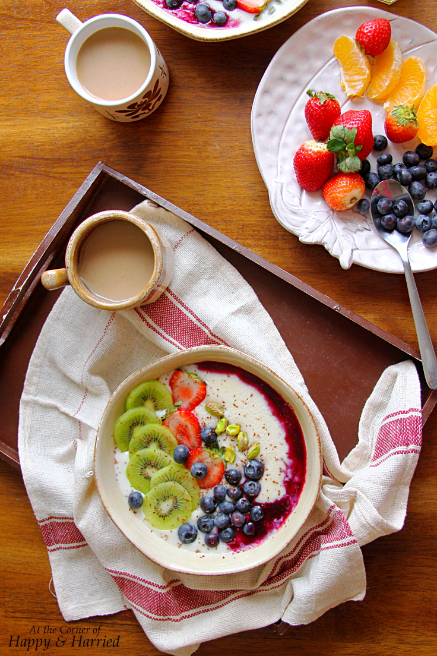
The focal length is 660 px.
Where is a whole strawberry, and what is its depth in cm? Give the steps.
Location: (351, 139)
Edges: (345, 172), (357, 110)
Size in pixels = √((357 - 345)² + (172 - 110)²) = 63 px
Physical size ≈ 4.8 cm
Depth = focal length · physical size / size in pixels = 660 · 4.8 / 63 = 50.3 cm
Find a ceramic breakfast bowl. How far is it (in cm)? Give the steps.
Location: (228, 552)
Edges: (147, 556), (277, 377)
Size in pixels = √((277 - 147)² + (556 - 377)²) = 221 px
Physical size ≈ 17.0 cm
Depth = focal length · physical size / size in pixels = 660 · 17.0 / 221 = 50.8 cm
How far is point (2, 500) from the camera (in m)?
0.576
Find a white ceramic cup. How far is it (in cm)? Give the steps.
Location: (145, 90)
Edges: (63, 9), (153, 110)
Size in pixels = √((153 - 63)² + (110 - 9)²) = 135 px
Physical size ≈ 10.4 cm
Depth = focal length · physical size / size in pixels = 660 · 10.4 / 135 = 50.8 cm
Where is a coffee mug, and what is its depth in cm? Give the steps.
Location: (114, 262)
Edges: (44, 271), (172, 254)
Size in pixels = √((172 - 44)² + (271 - 254)²) = 129 px
Physical size ≈ 10.0 cm
Depth = focal length · physical size / size in pixels = 660 · 10.0 / 129 = 51.2 cm
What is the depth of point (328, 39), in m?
0.530
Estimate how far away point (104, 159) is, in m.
0.559
